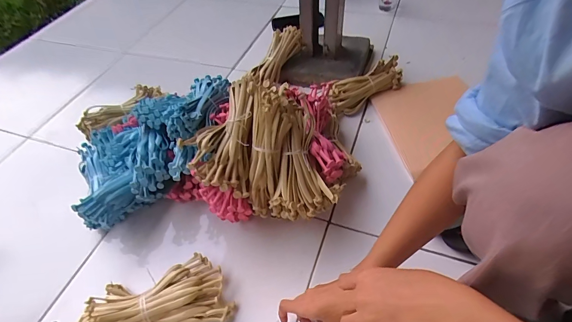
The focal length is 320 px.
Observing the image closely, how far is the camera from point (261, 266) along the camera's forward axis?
56.4cm

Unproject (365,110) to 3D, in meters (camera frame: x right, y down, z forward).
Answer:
(0.186, -0.118, 0.756)

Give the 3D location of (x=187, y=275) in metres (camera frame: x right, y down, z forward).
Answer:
(-0.159, 0.186, 0.523)

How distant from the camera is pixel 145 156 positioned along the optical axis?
0.563 meters

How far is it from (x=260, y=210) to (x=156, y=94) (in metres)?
0.466

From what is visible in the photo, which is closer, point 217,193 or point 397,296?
point 397,296

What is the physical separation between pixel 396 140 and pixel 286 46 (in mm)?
351

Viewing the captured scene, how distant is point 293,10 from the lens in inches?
43.69

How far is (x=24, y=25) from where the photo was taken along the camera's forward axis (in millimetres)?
1540

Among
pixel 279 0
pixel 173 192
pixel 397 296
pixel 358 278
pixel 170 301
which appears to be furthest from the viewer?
pixel 279 0

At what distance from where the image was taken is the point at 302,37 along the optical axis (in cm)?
80.1

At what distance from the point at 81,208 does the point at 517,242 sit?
0.585 meters

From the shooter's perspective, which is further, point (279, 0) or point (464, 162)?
point (279, 0)

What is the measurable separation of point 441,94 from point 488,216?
63.0 cm

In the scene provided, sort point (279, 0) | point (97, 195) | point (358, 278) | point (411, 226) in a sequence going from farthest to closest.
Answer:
1. point (279, 0)
2. point (97, 195)
3. point (411, 226)
4. point (358, 278)

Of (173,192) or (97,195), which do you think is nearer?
(97,195)

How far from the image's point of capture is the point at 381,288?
0.284 m

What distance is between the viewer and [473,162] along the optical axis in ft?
0.874

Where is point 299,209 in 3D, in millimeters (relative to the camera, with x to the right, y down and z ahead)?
(21, 76, 508)

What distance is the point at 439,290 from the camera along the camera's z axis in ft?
0.848

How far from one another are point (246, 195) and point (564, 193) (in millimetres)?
399

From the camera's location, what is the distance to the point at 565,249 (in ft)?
0.628

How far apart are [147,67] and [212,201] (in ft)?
2.323
